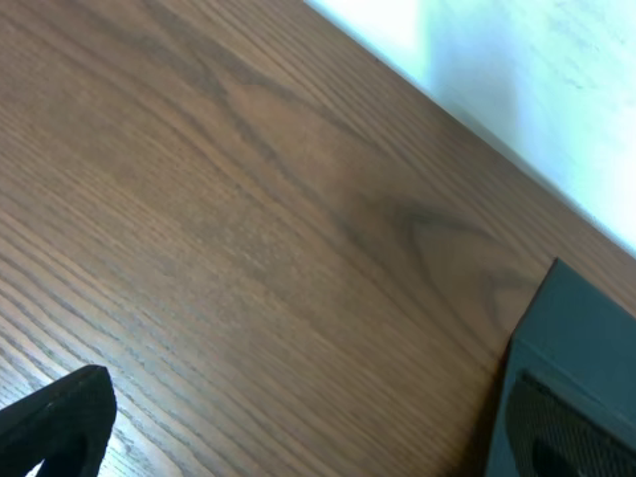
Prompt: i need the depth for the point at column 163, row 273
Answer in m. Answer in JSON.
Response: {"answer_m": 0.305}

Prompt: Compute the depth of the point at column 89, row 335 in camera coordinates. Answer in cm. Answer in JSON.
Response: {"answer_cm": 28.9}

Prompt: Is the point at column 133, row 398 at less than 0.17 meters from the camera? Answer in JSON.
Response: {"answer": false}

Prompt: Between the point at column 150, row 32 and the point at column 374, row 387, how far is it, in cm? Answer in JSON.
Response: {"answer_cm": 32.3}

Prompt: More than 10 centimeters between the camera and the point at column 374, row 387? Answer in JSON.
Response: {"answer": true}

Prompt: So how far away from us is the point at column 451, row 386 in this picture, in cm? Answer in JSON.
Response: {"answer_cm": 33.5}

